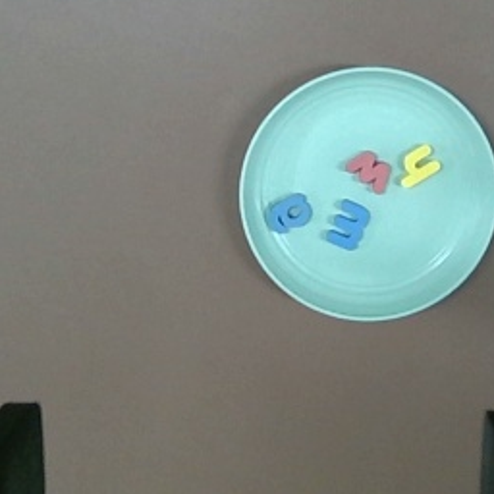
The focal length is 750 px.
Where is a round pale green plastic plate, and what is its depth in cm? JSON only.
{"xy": [427, 238], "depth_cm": 59.8}
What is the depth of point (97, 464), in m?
0.647
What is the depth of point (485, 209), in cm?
57.9
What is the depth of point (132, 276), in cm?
61.8
